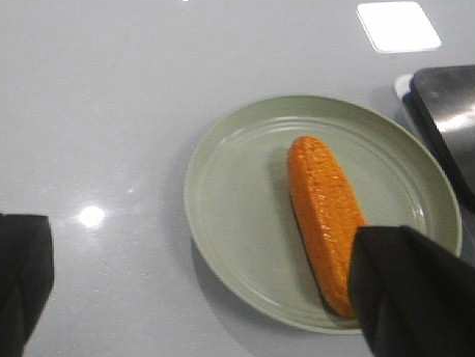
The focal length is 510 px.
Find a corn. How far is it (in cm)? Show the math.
Pixel: (323, 206)
Edge pixels: (300, 235), (363, 216)
Apparent span = sqrt((363 - 300)**2 + (235 - 216)**2) = 66 px
Physical span ~ 4.4 cm
Distance from the camera = focal length * physical span / apparent span = 510 * 4.4 / 66 = 34.0 cm
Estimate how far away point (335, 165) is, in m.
0.362
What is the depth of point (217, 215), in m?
0.371
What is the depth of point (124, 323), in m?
0.331
